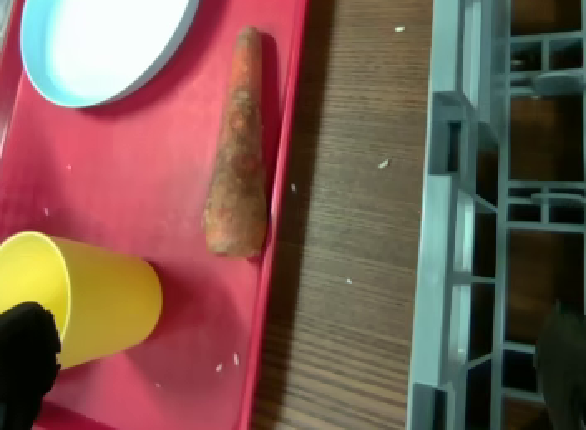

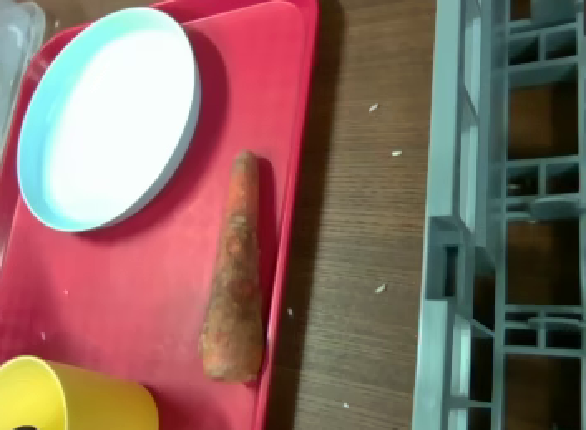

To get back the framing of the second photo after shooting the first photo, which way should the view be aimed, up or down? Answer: up
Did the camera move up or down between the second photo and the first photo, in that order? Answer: down
